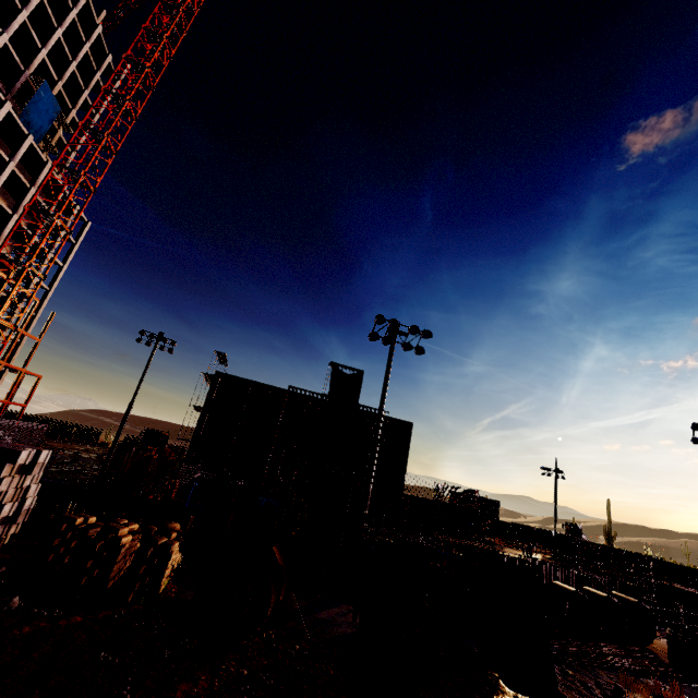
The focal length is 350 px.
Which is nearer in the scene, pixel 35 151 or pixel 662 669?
pixel 662 669

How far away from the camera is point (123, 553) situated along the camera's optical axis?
9938 mm

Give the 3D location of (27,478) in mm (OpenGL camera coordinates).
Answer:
(-9951, -4004, -10812)

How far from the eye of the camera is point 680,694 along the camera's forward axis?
10945 mm

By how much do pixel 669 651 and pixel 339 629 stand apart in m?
13.4

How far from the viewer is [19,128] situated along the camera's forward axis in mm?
37875

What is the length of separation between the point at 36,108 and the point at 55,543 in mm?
53850

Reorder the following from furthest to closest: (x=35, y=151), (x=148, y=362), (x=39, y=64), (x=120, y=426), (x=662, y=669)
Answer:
(x=39, y=64) > (x=35, y=151) > (x=148, y=362) > (x=120, y=426) > (x=662, y=669)

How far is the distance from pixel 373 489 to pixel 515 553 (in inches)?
682

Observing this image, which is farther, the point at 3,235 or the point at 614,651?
the point at 3,235

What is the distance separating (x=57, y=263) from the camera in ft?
164

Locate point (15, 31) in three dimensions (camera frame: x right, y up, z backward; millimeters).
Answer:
(-38486, 36722, -40312)

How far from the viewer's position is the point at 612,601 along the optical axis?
611 inches

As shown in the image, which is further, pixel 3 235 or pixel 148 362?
pixel 3 235

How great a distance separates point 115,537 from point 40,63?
2435 inches

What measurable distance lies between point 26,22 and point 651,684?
235ft

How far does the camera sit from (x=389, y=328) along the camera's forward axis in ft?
53.5

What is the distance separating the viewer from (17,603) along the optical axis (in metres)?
7.88

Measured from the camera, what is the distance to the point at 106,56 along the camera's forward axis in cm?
5281

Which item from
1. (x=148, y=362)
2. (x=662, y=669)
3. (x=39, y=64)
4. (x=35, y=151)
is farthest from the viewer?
(x=39, y=64)

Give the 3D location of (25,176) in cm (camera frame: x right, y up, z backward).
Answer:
(-4149, 2218, -4478)

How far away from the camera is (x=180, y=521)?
23031 mm

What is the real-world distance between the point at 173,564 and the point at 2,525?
5.18 metres
